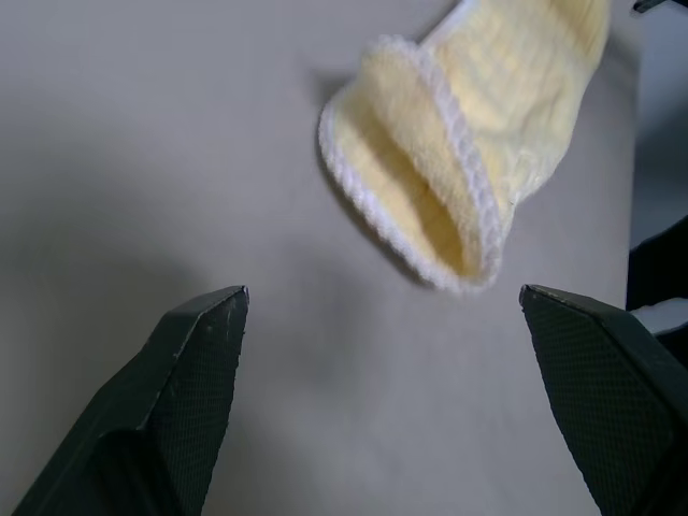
Question: What's nearer the camera in this picture, point <264, 263> or point <583, 411>?
Answer: Point <583, 411>

Question: Please tell me the depth of point <630, 325> as seen from the camera.
Answer: 7.2 cm

Question: farther from camera: point <488, 134> or point <327, 127>?
Answer: Point <488, 134>

Question: What is the direct line distance between point <234, 125> and point <630, 325>?
Answer: 14.4 cm

Question: What's the range from the camera to point <234, 125>?
Answer: 16.3 cm

Question: camera to point <155, 142> distance pls
Answer: 14.3 cm

Question: Not the pixel distance, the real one: how far is point <155, 142> from point <583, 411>?
Answer: 14.4 cm

